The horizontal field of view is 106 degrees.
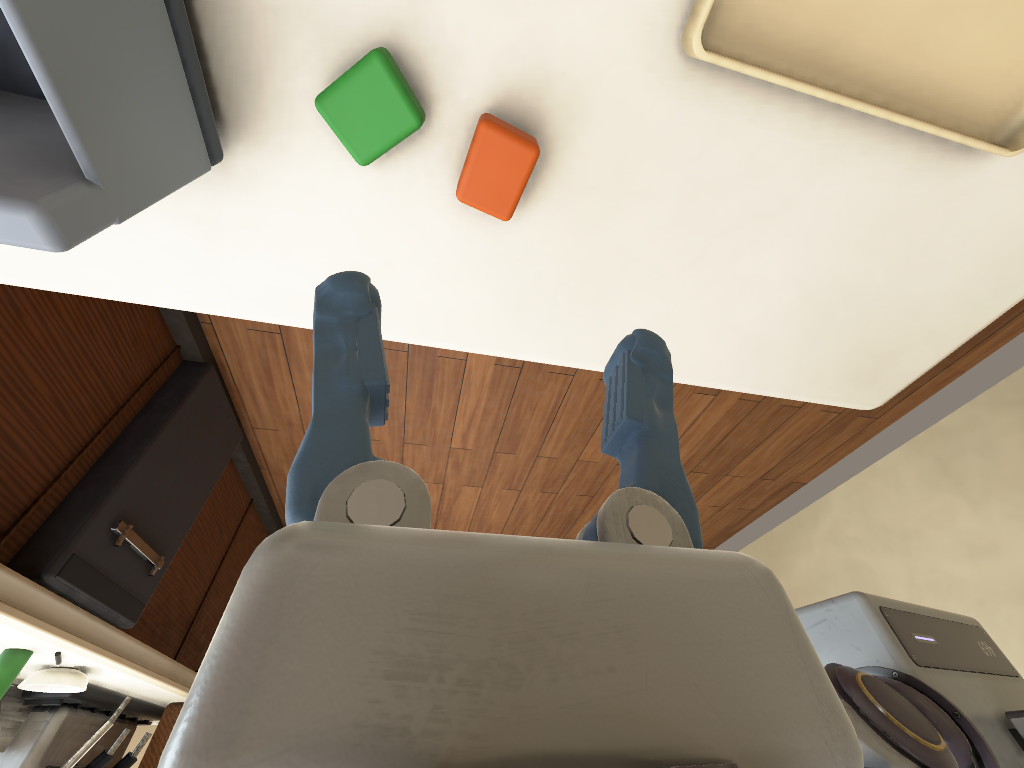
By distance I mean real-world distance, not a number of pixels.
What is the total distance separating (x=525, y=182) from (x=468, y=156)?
3.8cm

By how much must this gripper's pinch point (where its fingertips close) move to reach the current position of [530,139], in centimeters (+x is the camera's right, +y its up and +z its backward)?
(1.4, 13.1, -11.0)

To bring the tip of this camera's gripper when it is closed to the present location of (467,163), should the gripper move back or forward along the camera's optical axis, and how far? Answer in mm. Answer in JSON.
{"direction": "forward", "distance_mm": 113}

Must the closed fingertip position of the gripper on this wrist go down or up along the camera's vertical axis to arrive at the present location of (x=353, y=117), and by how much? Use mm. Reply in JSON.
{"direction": "up", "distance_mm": 134}

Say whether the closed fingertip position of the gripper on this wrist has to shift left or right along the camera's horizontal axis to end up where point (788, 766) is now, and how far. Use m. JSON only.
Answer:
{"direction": "right", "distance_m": 0.032}

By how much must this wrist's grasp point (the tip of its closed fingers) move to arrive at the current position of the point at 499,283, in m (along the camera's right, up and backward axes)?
(-0.007, 0.066, -0.198)

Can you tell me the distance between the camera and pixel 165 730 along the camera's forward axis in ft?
5.541

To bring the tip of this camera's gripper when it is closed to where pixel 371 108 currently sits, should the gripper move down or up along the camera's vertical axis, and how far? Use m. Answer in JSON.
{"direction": "up", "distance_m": 0.137}

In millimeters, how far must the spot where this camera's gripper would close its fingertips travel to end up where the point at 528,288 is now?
213

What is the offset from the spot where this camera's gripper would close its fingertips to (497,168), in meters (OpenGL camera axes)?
(-0.006, 0.115, -0.114)

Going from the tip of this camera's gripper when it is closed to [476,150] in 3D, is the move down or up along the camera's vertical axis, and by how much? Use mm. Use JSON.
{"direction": "up", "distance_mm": 122}

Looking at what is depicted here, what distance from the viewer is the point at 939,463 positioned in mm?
2020

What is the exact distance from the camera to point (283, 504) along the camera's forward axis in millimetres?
2392

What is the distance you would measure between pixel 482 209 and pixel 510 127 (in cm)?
4.9

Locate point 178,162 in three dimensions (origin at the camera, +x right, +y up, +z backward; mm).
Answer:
(-173, 115, -200)

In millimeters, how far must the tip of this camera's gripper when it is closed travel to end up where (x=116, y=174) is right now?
188

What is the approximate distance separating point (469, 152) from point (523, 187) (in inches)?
1.51

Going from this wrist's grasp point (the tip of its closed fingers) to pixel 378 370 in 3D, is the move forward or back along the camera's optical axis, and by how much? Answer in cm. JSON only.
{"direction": "back", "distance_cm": 3.7}

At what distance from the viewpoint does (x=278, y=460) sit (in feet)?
6.776

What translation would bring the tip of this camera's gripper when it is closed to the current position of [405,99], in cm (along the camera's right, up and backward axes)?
(-5.6, 14.1, -9.2)
